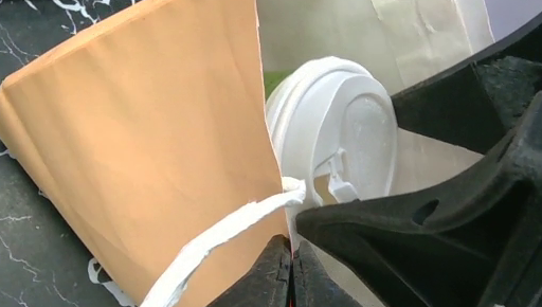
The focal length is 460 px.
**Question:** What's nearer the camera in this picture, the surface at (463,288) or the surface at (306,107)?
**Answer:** the surface at (463,288)

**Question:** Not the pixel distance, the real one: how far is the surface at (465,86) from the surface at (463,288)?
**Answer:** 9 cm

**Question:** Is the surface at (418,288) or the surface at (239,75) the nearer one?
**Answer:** the surface at (418,288)

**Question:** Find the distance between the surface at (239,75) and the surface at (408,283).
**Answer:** 9 cm

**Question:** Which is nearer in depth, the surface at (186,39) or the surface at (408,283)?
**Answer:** the surface at (408,283)

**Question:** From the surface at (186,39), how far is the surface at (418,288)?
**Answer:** 12 cm

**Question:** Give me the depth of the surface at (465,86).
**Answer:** 19 cm

